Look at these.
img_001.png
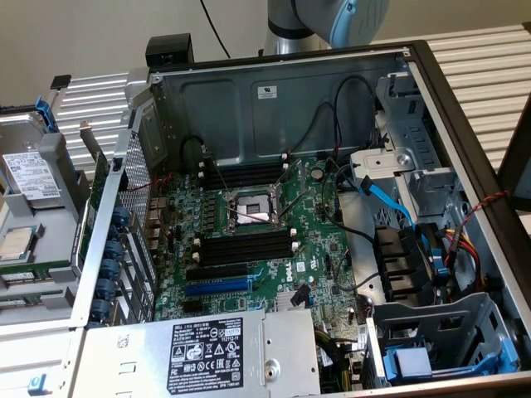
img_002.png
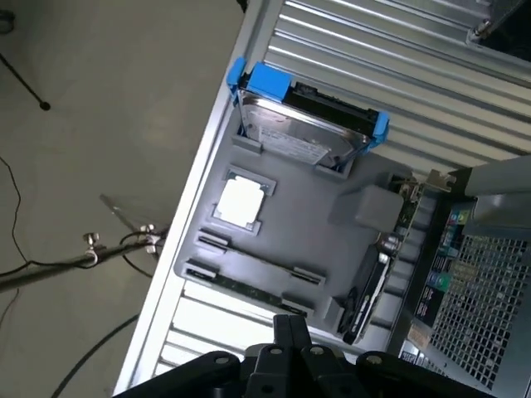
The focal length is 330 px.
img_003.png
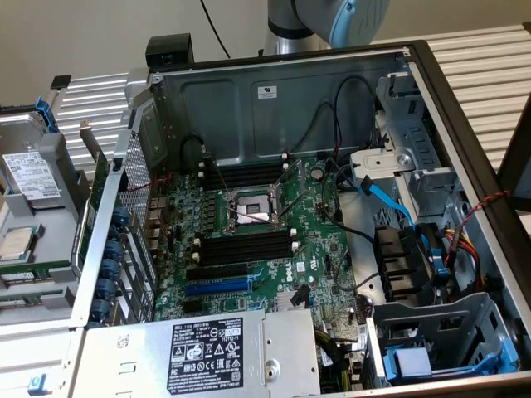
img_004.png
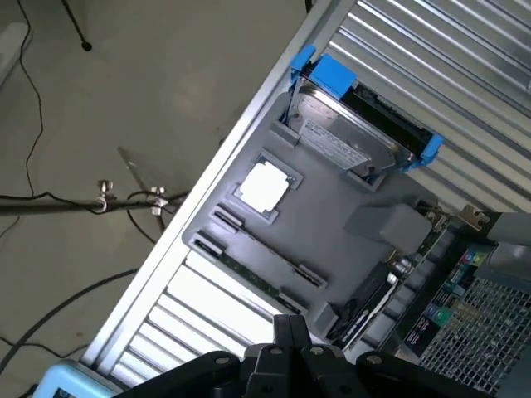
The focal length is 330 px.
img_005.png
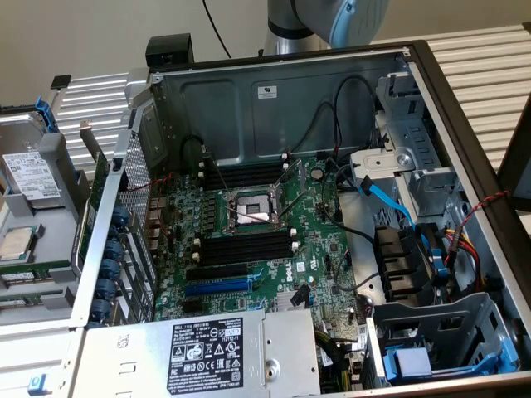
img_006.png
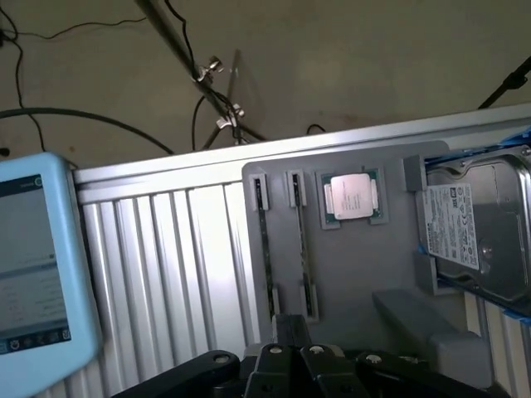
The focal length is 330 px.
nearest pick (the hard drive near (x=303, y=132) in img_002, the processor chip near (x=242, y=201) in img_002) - The hard drive
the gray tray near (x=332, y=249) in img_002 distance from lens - 364 mm
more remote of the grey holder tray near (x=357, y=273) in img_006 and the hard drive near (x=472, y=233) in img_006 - The grey holder tray
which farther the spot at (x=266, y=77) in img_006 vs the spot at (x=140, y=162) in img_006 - The spot at (x=266, y=77) in img_006
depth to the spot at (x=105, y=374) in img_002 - 1175 mm
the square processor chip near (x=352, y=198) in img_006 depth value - 312 mm
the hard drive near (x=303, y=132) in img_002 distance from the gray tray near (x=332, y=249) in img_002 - 161 mm
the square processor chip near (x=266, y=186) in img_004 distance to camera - 351 mm
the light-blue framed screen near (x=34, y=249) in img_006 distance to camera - 313 mm
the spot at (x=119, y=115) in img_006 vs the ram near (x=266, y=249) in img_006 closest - The ram near (x=266, y=249) in img_006
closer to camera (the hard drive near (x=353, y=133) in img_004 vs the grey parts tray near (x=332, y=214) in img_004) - The hard drive
